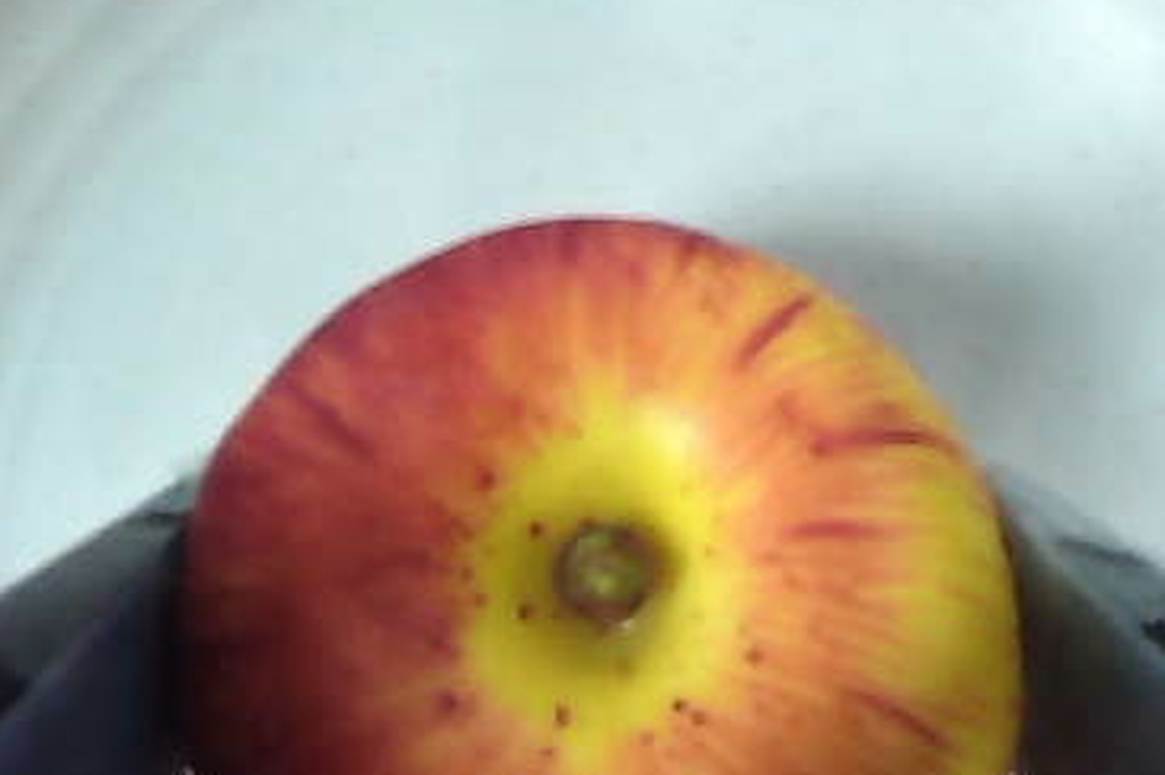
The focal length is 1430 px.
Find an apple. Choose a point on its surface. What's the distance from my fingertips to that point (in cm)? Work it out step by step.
Where the fingertips would meet: pixel (601, 508), depth ≈ 13.4 cm
Apple: pixel (595, 569), depth ≈ 10.1 cm
Forward = object depth − fingertip depth = 10.1 − 13.4 = -3.3 cm
Right of the fingertips ≈ 0.0 cm
Down from the fingertips ≈ -0.2 cm
Distance = √(forward² + right² + down²) = √((-3.3)² + 0.0² + (-0.2)²) = 3.3 cm
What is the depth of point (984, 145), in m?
0.168
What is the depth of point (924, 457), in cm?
10.7
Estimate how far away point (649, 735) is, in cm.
9.7
